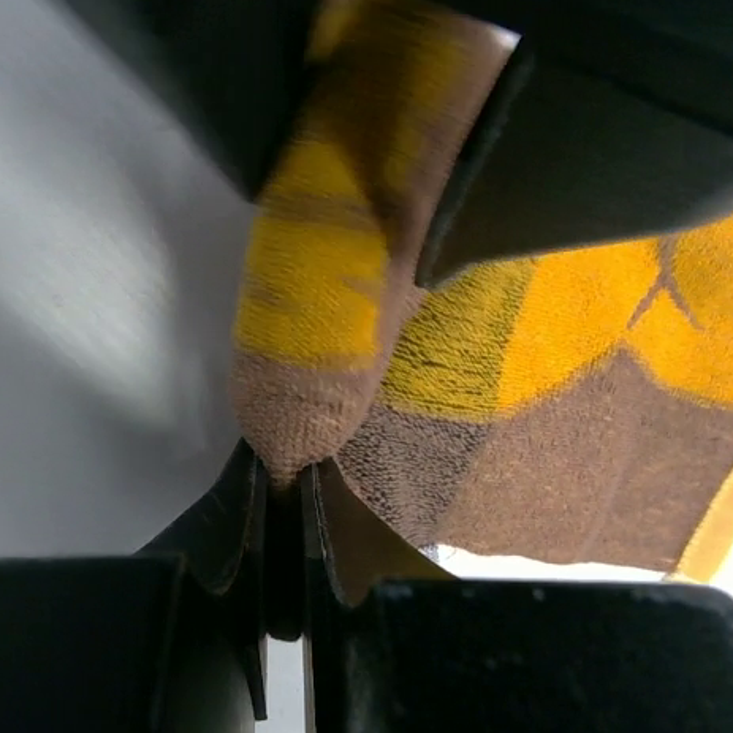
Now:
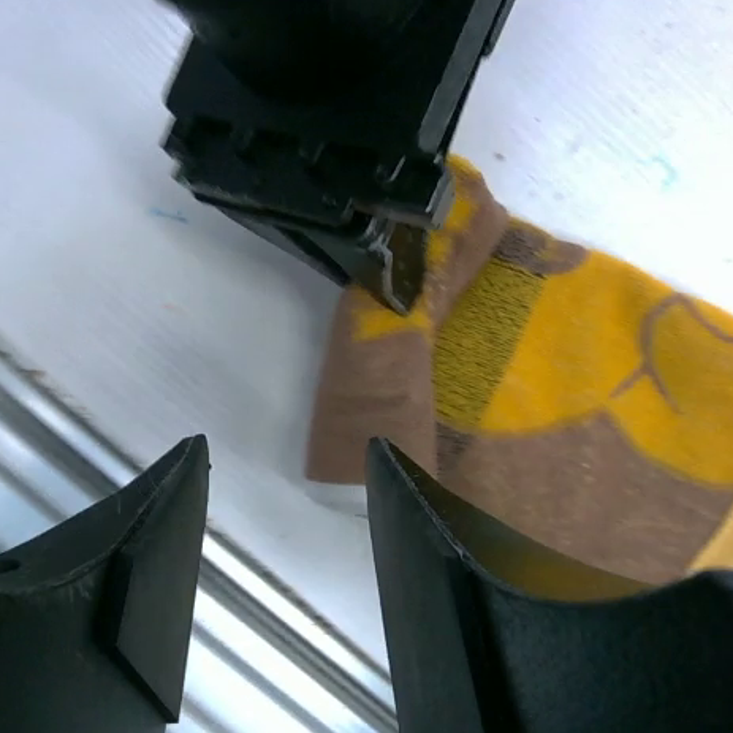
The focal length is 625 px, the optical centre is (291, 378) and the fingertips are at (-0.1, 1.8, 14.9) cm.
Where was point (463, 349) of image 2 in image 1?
[470, 309]
